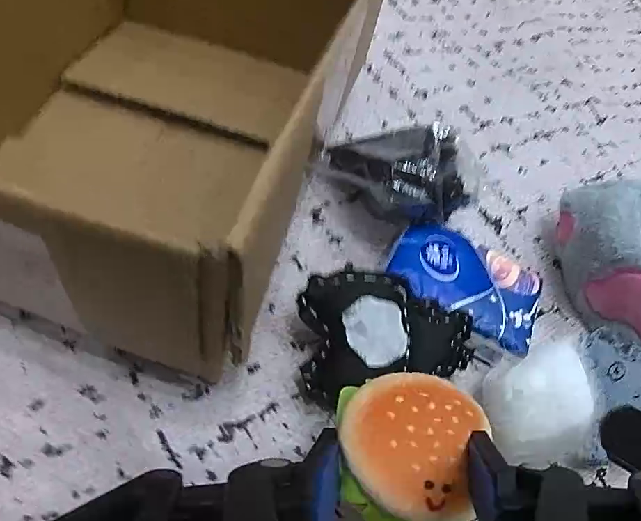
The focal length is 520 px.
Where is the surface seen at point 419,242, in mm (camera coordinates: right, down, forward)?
(43, -8, 224)

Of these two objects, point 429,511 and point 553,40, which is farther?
point 553,40

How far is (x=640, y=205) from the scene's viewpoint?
21.3 cm

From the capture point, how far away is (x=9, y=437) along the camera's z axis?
156 mm

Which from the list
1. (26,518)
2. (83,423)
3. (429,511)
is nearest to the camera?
(429,511)

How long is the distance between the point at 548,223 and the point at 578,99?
139mm

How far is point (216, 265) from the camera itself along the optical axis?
0.379ft

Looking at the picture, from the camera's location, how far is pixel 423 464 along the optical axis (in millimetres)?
123

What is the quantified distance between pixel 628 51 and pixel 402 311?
438 millimetres

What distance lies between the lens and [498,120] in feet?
1.015

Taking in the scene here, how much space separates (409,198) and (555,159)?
147mm

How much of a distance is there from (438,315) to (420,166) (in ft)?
0.218

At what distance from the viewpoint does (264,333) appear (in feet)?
0.682

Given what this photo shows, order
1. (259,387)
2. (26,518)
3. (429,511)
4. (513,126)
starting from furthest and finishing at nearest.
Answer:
1. (513,126)
2. (259,387)
3. (26,518)
4. (429,511)

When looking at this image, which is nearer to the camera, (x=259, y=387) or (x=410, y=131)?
(x=259, y=387)

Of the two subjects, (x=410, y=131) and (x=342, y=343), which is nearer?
(x=342, y=343)

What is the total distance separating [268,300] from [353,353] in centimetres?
4.9

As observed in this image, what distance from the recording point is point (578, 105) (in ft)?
1.117

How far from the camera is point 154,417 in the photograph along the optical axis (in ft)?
0.586

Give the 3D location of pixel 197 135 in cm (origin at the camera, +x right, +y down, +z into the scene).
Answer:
(-6.2, -6.2, 24.7)

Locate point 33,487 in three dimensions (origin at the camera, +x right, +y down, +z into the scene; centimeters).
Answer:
(-10.4, 7.3, 14.8)

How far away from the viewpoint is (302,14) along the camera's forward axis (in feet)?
0.864

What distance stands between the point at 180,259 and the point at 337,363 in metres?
0.092
